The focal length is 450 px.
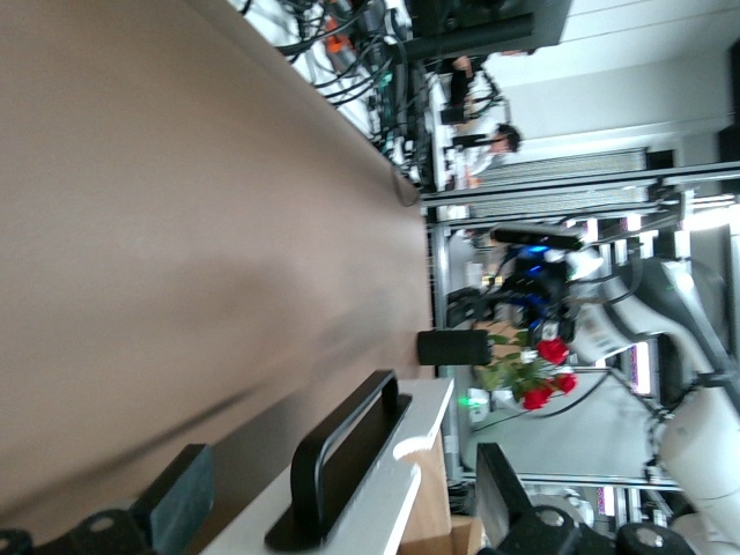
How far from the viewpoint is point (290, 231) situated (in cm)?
54.3

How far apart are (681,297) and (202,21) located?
60.8 cm

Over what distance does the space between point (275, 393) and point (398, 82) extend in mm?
846

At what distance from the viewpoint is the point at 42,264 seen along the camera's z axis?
24.6cm

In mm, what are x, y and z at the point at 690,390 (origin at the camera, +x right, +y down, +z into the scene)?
(415, 141, 581)

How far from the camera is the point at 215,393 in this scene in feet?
1.266

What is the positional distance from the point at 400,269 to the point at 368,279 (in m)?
0.281

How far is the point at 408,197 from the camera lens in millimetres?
1259

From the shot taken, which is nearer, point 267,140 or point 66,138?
point 66,138

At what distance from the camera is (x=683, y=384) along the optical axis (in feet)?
1.923

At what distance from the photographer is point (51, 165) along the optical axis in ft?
0.832

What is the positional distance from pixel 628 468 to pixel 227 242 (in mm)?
2362

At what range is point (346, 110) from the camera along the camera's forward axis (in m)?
0.785

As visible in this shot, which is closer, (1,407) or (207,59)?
(1,407)

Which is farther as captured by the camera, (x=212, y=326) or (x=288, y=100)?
(x=288, y=100)

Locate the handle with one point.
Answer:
(346,445)

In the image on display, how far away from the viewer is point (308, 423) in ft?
1.835

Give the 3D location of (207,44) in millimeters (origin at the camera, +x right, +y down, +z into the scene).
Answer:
(-149, -214, 400)
